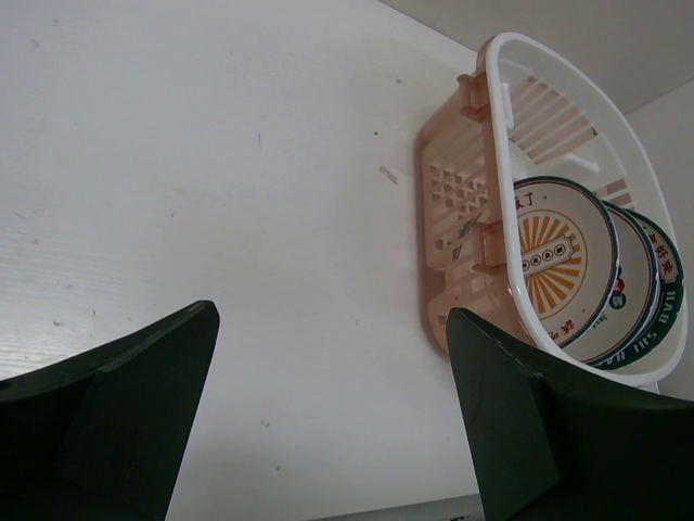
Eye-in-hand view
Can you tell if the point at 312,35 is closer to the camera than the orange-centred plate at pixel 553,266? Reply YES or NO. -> NO
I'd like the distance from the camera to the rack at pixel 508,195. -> Roughly 39.5 centimetres
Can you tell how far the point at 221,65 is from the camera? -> Roughly 47.4 centimetres
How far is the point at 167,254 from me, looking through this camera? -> Roughly 38.1 centimetres
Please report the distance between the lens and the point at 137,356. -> Roughly 9.5 centimetres
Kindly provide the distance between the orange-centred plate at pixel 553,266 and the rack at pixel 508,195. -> Roughly 10.0 centimetres
